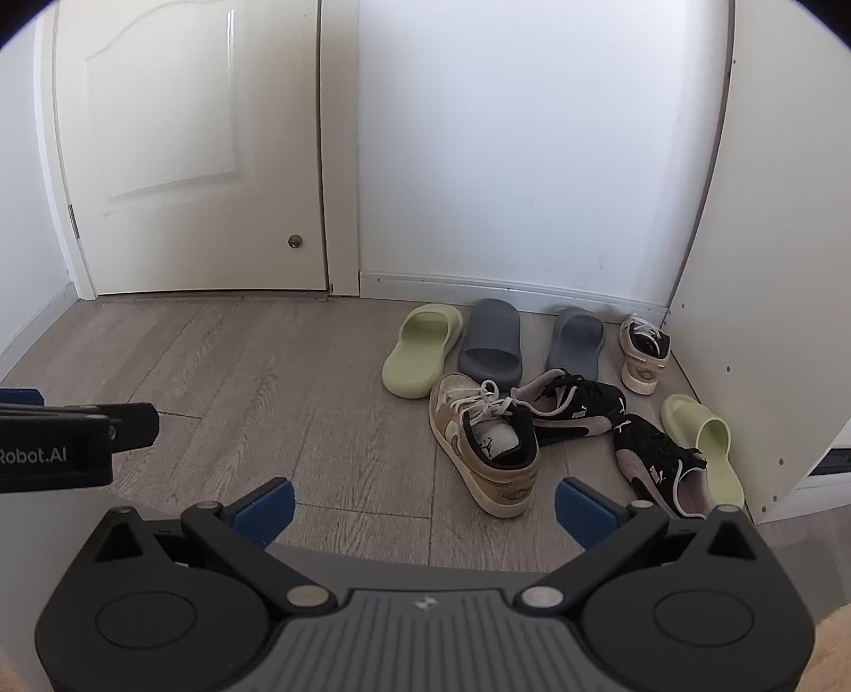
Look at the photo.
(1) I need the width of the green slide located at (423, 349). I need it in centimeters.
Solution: 9.7
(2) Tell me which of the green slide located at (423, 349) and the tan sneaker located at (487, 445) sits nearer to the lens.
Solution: tan sneaker
